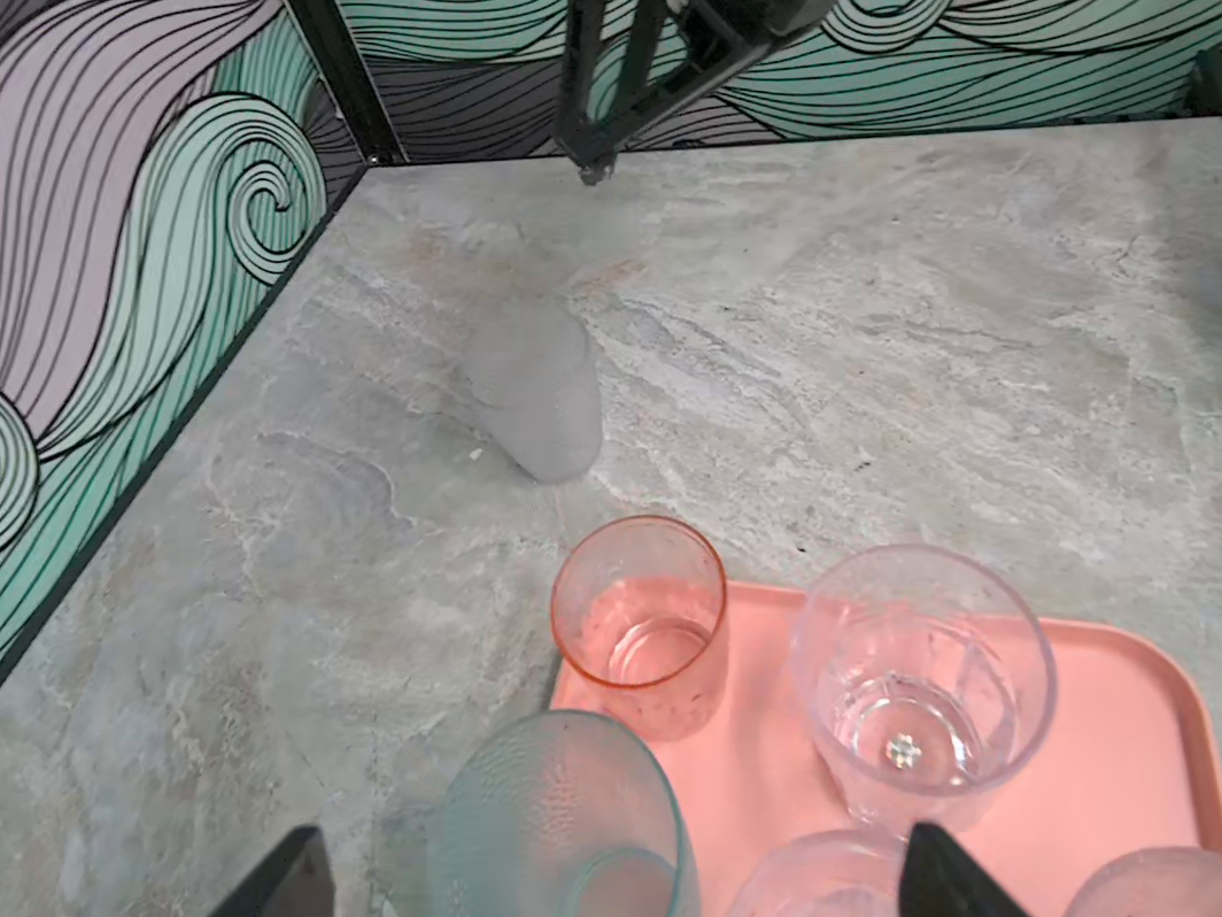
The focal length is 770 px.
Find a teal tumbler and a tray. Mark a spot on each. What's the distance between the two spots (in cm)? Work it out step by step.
Teal tumbler: pixel (563, 912), depth ≈ 22.4 cm
Tray: pixel (1129, 745), depth ≈ 31.7 cm
Difference across the image ≈ 22.6 cm
Depth difference = 31.7 - 22.4 = 9.3 cm
Straight-line distance = sqrt(difference across the image^2 + depth difference^2) = sqrt(22.6^2 + 9.3^2) = 24.4 cm
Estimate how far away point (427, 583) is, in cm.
45.2
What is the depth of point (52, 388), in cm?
54.6
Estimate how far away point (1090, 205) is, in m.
0.51
